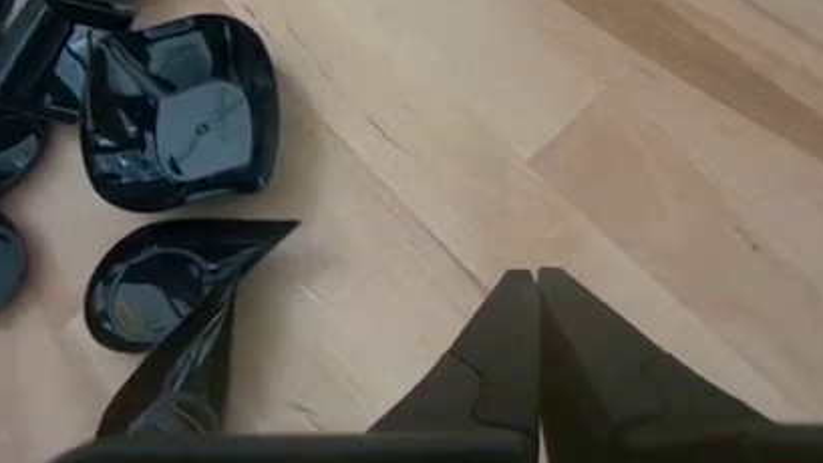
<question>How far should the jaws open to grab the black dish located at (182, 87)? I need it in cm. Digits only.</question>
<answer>8.1</answer>
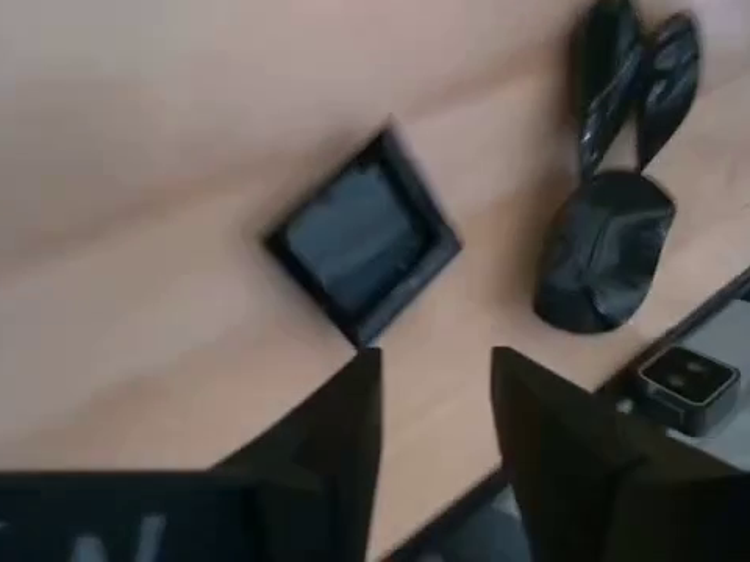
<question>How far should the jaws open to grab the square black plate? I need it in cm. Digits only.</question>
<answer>6.0</answer>
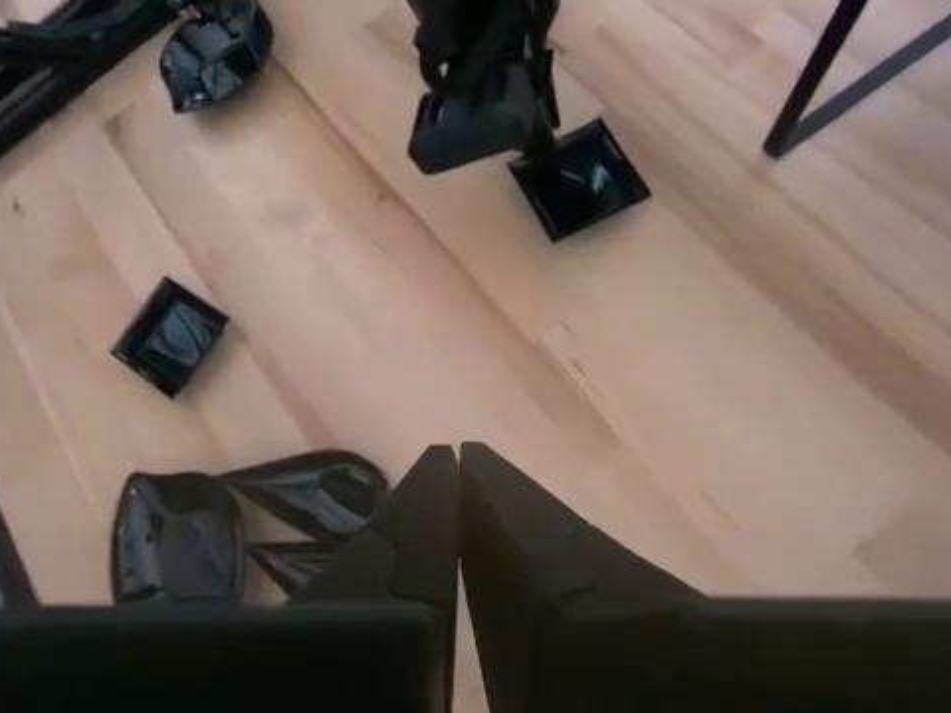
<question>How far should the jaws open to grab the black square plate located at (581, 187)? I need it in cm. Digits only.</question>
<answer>6.1</answer>
